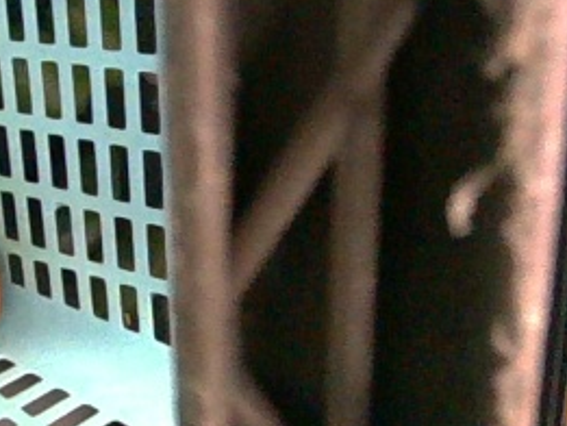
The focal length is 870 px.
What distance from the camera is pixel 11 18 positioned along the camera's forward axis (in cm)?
29.1

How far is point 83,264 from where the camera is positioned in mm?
313

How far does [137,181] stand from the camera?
0.284 m

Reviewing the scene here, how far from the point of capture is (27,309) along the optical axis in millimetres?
338

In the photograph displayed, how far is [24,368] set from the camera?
0.328m

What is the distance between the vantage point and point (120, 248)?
0.989 ft

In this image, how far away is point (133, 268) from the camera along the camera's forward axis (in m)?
0.300
